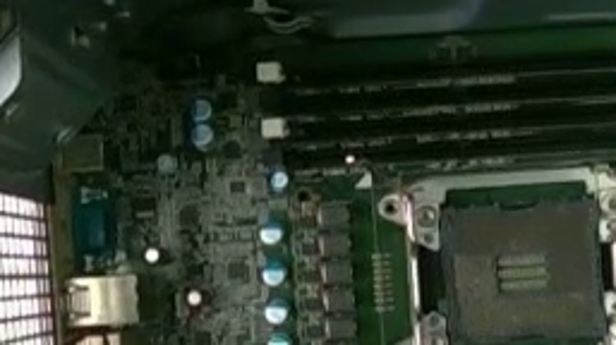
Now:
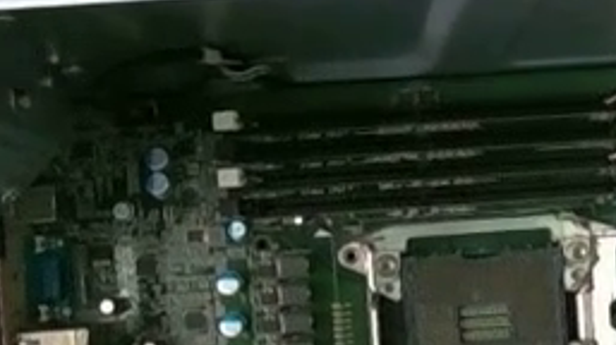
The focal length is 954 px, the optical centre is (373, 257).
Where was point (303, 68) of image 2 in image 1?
[343, 23]
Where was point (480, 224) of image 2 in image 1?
[517, 176]
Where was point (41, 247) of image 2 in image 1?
[87, 198]
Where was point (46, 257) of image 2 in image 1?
[92, 208]
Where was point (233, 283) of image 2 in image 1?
[276, 233]
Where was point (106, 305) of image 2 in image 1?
[151, 254]
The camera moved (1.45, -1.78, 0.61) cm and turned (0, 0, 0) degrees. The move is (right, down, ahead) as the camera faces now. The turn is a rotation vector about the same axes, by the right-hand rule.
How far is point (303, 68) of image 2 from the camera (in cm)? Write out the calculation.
Same point in image 1: (343, 23)
Lens distortion: small
Without the rotation = (343, 23) rotated by (0, 0, 0) degrees = (343, 23)
Parallax in y = 23 - 68 = -45 px
Pixels from centre = 23 - 257 = -234 px
Depth = (focal length * move down - pixels from centre * move ahead) / parallax = (954 * (-1.78) - (-234) * 0.61) / (-45) = (-1698.12 - (-142.74)) / (-45) = -1555.38 / (-45) = 34.6 cm
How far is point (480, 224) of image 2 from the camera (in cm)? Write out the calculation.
Same point in image 1: (517, 176)
Lens distortion: small
Without the rotation = (517, 176) rotated by (0, 0, 0) degrees = (517, 176)
Parallax in y = 176 - 224 = -48 px
Pixels from centre = 176 - 257 = -81 px
Depth = (focal length * move down - pixels from centre * move ahead) / parallax = (954 * (-1.78) - (-81) * 0.61) / (-48) = (-1698.12 - (-49.41)) / (-48) = -1648.71 / (-48) = 34.3 cm
